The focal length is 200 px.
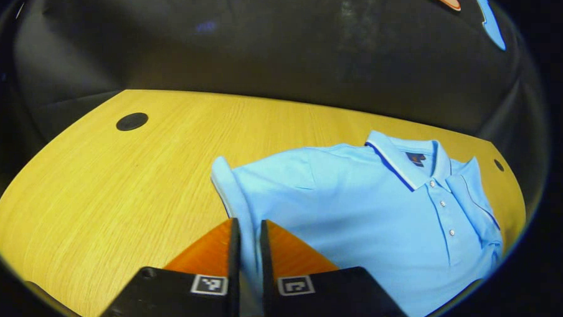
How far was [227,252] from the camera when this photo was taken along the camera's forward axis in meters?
0.10

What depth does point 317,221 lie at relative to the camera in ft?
0.52

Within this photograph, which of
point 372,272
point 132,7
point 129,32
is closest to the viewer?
point 372,272

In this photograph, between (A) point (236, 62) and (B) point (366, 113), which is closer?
(A) point (236, 62)

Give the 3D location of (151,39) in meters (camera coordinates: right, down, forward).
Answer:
(-0.209, -0.221, 0.219)

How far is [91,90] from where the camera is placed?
0.841ft

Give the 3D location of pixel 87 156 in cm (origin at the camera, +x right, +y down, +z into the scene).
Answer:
(-22.7, 0.6, 15.2)

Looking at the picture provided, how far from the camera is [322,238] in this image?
0.14 metres

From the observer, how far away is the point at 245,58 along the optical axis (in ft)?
0.87

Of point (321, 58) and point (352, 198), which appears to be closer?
point (352, 198)

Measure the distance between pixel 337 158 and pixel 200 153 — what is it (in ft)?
0.49

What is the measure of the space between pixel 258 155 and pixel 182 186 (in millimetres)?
86

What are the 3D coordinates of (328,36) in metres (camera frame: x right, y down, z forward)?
(0.079, -0.201, 0.239)

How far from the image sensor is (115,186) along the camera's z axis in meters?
0.14

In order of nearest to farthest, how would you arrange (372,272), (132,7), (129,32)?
(372,272) → (132,7) → (129,32)

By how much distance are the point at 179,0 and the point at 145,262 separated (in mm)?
365

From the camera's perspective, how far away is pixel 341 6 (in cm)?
19.9

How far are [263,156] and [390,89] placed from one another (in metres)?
0.28

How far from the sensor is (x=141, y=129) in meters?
0.21

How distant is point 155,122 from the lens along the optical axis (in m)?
0.22

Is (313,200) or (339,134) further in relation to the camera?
(339,134)

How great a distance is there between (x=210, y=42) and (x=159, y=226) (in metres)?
0.29

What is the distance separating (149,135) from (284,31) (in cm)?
24.8
